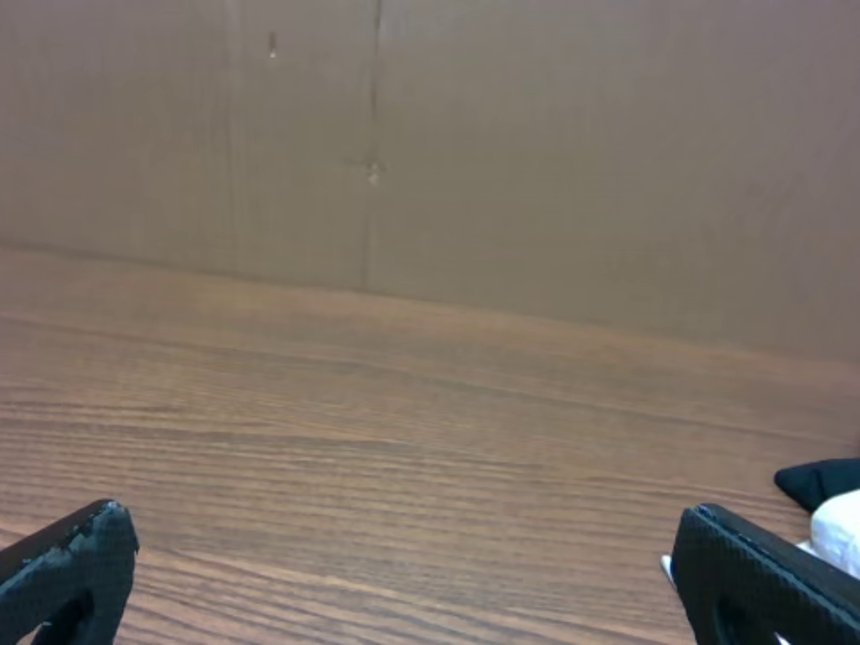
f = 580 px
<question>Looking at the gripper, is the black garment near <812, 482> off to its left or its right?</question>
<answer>right</answer>
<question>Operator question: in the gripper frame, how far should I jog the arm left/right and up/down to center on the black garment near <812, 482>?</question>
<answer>270 millimetres right, 185 millimetres down</answer>
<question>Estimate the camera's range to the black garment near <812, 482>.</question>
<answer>about 382 millimetres</answer>
